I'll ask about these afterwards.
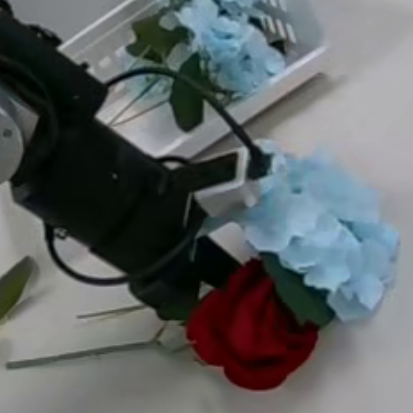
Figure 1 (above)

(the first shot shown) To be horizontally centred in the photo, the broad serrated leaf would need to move right.
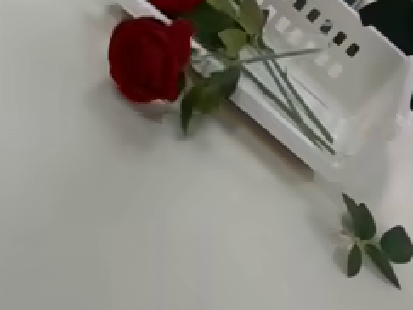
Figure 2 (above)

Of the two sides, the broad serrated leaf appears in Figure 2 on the right.
